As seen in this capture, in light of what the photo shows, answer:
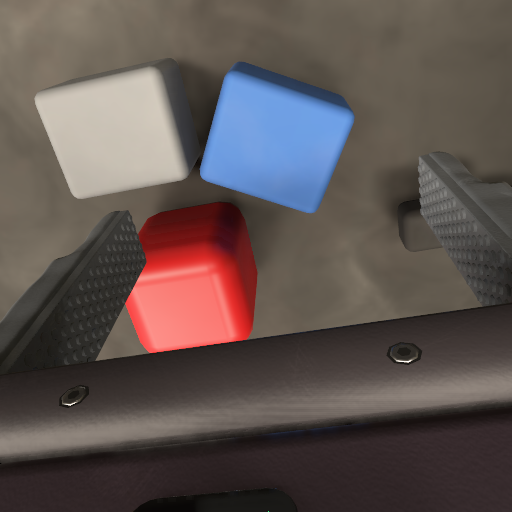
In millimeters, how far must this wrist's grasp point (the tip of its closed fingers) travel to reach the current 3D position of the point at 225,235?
103

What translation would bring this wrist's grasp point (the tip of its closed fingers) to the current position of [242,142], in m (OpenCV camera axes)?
(-0.014, -0.046, 0.081)

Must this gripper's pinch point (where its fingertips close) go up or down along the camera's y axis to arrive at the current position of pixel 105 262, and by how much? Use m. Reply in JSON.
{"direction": "down", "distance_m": 0.019}

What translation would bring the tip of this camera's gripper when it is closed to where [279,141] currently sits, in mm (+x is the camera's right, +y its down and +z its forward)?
(6, -47, 80)

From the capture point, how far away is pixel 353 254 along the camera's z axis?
14.05 inches

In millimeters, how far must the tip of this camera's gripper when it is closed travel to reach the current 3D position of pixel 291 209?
160

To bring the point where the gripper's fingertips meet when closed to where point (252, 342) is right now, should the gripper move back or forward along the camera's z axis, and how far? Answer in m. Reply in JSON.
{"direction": "back", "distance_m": 0.108}

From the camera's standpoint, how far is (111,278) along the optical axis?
16.1 cm

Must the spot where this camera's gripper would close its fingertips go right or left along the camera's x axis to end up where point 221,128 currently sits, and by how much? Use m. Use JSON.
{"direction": "left", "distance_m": 0.026}

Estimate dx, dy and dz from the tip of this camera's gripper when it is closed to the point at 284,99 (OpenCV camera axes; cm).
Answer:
(0.8, -6.7, 6.9)

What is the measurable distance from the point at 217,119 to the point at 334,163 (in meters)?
0.070

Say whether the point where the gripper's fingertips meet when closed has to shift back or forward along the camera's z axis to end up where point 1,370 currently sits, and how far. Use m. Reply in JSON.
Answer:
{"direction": "back", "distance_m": 0.080}

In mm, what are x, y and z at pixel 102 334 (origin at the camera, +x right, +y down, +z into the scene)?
(-48, 25, 149)

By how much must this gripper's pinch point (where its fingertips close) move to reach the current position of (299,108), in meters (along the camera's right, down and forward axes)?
(0.017, -0.062, 0.071)

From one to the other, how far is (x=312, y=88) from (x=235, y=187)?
0.075 metres

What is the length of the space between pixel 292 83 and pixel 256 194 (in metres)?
0.067

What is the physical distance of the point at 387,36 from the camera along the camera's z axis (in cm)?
28.7

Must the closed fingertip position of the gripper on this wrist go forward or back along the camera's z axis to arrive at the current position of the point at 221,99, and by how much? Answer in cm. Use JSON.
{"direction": "forward", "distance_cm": 7.3}

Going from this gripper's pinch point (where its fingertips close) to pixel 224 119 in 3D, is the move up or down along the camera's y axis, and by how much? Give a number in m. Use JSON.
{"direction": "up", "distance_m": 0.058}

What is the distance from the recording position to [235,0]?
0.282 metres
